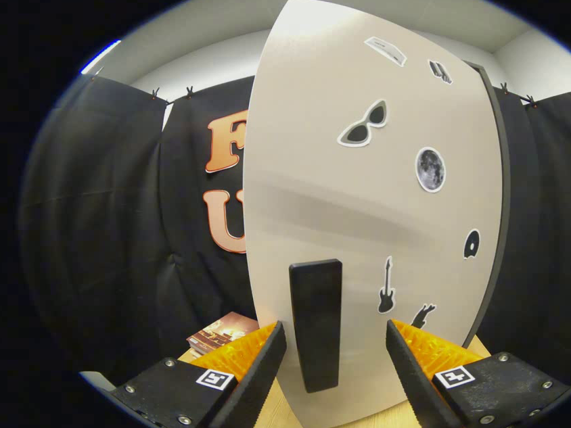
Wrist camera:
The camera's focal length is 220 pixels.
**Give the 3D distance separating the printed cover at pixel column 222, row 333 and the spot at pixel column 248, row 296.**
around 28.8 cm

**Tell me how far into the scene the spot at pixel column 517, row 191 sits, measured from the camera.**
around 53.7 cm

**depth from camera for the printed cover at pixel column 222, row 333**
around 62.0 cm

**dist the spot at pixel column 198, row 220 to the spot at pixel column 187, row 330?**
around 64.0 cm

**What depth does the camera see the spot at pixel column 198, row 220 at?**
around 95.9 cm

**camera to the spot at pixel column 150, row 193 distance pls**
around 95.8 cm

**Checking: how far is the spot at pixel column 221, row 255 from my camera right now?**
around 92.6 cm

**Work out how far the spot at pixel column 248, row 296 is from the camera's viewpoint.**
around 89.9 cm

